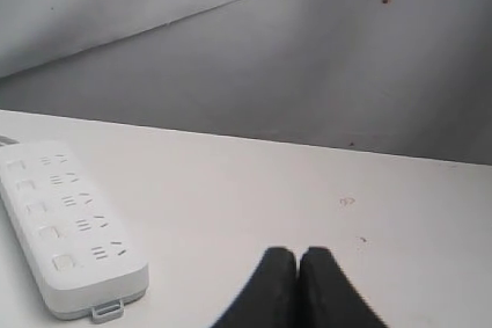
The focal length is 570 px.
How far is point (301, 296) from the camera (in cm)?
9.9
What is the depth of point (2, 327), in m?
0.39
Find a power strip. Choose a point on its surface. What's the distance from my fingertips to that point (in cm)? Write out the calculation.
Where the fingertips would meet: at (297, 318), depth ≈ 12.0 cm
Power strip: at (65, 223), depth ≈ 45.5 cm
Ahead = object depth - fingertip depth = 45.5 - 12.0 = 33.5 cm
Right of the fingertips ≈ -18.0 cm
Down from the fingertips ≈ 1.8 cm
Distance = √(ahead² + right² + down²) = √(33.5² + (-18.0)² + 1.8²) = 38.1 cm
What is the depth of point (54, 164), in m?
0.54
